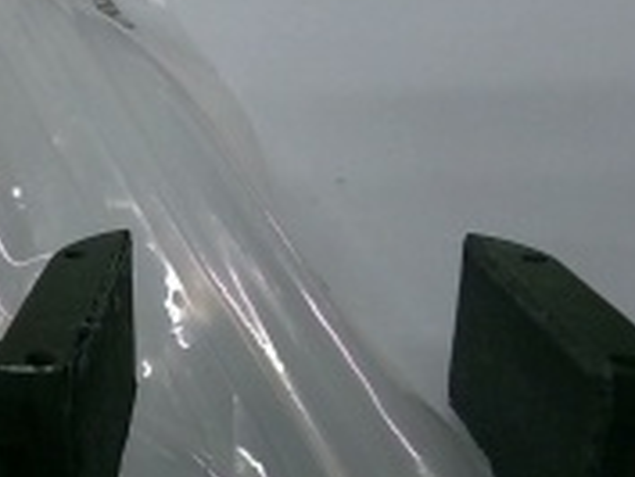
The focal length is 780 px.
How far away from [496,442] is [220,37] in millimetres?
109

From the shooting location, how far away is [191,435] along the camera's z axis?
129 mm

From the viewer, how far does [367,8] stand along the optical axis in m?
0.17

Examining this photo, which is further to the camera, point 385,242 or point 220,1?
point 220,1

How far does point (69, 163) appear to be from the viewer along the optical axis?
15.2 cm

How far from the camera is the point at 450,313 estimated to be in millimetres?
129

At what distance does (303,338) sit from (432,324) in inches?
0.84

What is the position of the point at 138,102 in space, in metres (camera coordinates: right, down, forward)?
(-0.037, -0.028, 0.157)

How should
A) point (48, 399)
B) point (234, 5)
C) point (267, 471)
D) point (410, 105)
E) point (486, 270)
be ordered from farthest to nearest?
point (234, 5) → point (410, 105) → point (267, 471) → point (486, 270) → point (48, 399)

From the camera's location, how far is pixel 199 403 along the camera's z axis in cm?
13.1

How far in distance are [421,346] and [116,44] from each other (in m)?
0.09

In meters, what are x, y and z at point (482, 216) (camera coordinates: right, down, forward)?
(0.028, -0.004, 0.137)

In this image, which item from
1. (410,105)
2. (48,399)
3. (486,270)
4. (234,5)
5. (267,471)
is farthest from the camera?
(234,5)

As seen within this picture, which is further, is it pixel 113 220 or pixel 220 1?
pixel 220 1

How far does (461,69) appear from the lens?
153 mm

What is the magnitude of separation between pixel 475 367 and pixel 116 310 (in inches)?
1.67

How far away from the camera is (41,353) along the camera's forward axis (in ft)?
0.23

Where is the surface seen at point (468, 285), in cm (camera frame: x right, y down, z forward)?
(1.8, 0.6, 9.6)

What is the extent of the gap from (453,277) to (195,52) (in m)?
0.07

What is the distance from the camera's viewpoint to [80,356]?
71mm

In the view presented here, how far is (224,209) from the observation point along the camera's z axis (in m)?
0.14

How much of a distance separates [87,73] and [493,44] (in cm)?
8.3

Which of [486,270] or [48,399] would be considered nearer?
[48,399]
